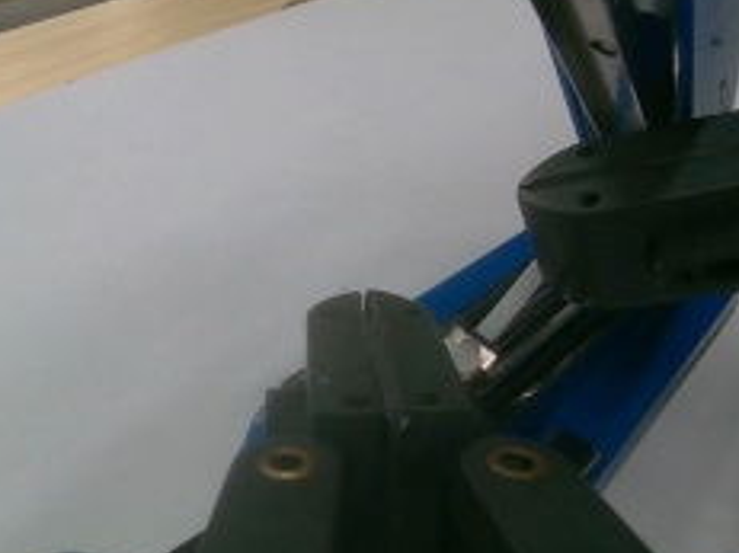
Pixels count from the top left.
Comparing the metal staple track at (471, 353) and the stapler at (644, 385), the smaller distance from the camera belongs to the metal staple track.
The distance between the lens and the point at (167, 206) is 0.200 metres.
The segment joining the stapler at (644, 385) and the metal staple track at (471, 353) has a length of 0.048 metres.
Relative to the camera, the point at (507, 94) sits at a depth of 0.266 metres.
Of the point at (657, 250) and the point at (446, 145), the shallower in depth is the point at (657, 250).
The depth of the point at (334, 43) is 0.285 metres.
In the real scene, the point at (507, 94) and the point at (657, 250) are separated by 0.171 metres, point to point.
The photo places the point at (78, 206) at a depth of 0.196 metres.
